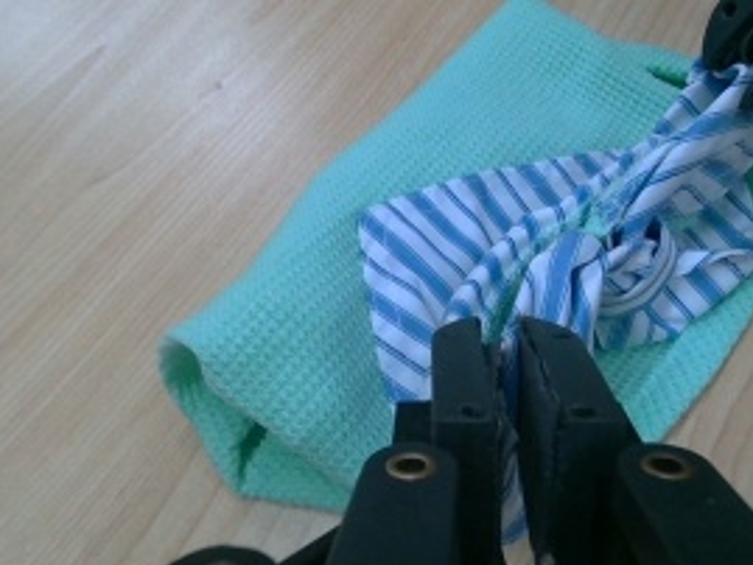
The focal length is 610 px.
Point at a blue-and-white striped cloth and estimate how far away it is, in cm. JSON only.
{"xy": [622, 258], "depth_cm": 14.8}
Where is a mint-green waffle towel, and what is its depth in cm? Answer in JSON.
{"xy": [547, 90], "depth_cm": 18.8}
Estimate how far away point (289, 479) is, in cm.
15.4
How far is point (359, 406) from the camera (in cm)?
14.0
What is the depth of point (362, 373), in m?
0.144
